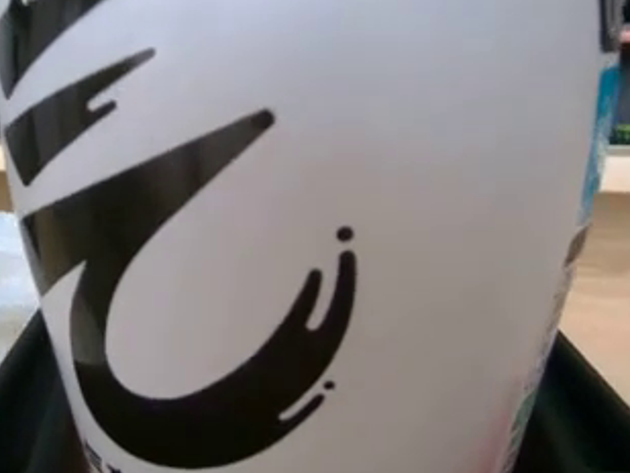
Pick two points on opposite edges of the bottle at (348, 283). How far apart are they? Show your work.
True size ≈ 5.6 cm
Endpoints: (37, 283), (567, 283)
Size in pixels = 567 − 37 = 530 px
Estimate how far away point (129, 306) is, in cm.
6.8
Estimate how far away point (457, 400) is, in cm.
6.9
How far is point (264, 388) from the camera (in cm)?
6.7
